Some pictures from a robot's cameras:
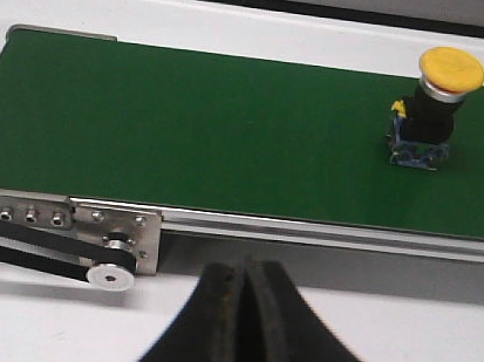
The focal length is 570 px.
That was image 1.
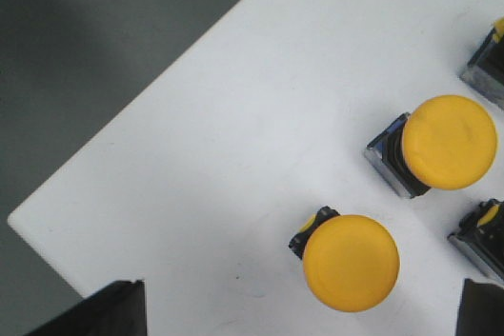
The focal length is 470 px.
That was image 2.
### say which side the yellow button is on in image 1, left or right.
right

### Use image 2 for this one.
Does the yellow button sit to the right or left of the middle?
right

